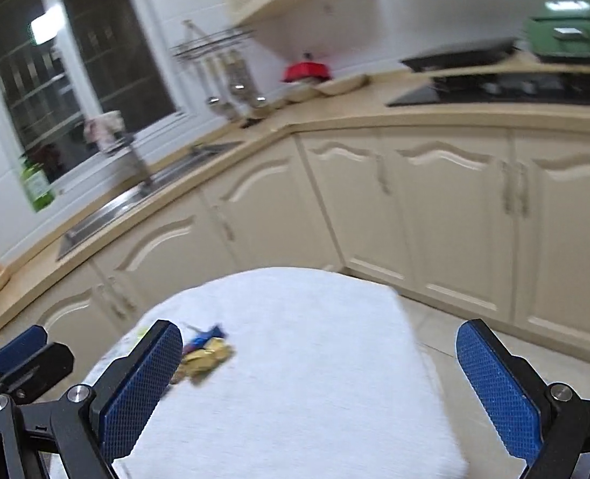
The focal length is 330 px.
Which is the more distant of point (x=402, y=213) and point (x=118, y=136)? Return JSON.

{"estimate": "point (x=118, y=136)"}

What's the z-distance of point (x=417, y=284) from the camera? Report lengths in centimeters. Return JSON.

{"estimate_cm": 113.8}

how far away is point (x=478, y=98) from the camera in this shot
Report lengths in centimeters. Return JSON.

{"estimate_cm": 66.1}

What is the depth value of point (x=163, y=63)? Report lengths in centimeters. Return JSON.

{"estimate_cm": 133.3}

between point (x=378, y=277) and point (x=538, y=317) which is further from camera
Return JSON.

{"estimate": "point (x=378, y=277)"}

